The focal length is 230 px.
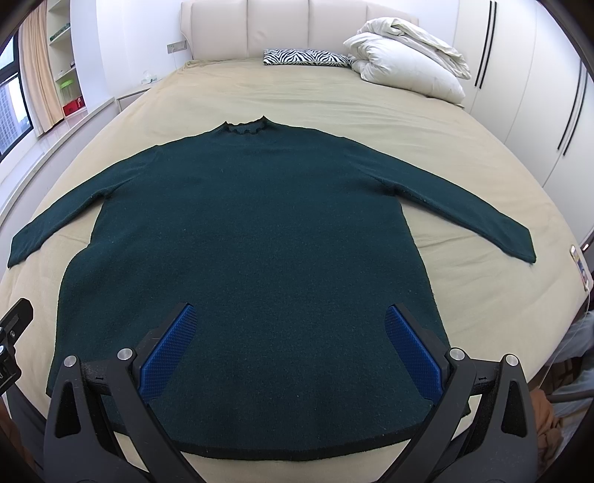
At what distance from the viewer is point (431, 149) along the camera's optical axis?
0.48 meters

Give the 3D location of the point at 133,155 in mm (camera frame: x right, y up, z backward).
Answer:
(-361, 197, -412)

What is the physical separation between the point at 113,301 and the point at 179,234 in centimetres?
12.5

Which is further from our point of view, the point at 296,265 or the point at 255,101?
the point at 255,101

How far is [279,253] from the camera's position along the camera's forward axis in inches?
10.34

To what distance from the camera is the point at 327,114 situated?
565 millimetres

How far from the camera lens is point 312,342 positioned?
0.20 metres

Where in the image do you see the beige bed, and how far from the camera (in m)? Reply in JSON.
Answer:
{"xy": [297, 97], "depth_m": 0.661}

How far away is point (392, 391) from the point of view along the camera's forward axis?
0.17m

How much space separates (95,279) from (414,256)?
423 millimetres

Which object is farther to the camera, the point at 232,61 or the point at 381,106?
the point at 232,61

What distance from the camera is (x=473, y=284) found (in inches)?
10.12

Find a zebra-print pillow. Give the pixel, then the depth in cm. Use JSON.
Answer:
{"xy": [306, 58], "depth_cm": 107.5}

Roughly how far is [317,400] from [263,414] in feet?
0.16

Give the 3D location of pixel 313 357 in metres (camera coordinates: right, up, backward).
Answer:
(0.022, -0.108, -0.192)

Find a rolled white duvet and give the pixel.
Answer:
[408, 60]

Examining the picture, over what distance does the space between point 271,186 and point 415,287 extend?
24.3cm

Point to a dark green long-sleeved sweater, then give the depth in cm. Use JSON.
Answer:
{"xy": [260, 238], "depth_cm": 27.5}

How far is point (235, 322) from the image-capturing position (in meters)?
0.21

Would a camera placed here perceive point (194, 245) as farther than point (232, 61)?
No

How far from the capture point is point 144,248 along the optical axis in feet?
0.83
